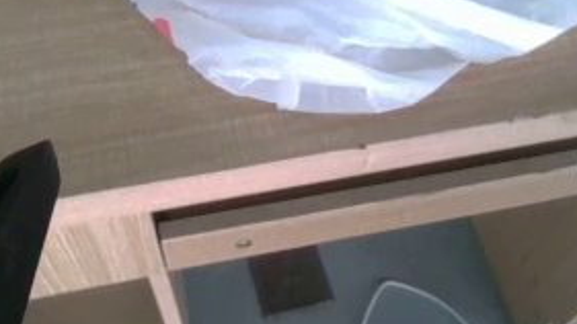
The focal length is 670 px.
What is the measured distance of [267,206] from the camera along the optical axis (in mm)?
451

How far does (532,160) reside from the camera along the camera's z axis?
19.29 inches

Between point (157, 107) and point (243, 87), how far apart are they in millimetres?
49

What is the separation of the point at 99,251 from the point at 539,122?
274 millimetres

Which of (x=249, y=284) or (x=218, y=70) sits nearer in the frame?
(x=218, y=70)

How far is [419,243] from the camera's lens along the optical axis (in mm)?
1151

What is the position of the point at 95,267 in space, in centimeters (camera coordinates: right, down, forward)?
(-12.6, 7.1, 43.5)

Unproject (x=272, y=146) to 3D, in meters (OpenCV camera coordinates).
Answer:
(-0.008, -0.007, 0.357)

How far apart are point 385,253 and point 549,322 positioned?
0.908 feet

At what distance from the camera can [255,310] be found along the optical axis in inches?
41.69

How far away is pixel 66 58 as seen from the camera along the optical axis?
0.381 meters

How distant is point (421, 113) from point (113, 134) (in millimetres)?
168

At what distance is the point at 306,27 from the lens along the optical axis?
345 millimetres

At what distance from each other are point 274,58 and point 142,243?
0.516 feet

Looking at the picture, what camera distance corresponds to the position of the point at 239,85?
35.9cm

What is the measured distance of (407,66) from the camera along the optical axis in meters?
0.365

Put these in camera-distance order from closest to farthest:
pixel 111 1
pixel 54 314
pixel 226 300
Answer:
pixel 111 1, pixel 54 314, pixel 226 300

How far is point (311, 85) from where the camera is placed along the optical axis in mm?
356

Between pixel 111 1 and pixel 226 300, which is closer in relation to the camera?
pixel 111 1

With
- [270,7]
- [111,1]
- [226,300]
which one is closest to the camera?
[270,7]

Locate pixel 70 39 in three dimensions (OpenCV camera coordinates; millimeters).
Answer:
(-126, -70, 388)

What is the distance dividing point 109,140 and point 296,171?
0.101 meters

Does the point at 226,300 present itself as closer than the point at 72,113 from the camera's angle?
No
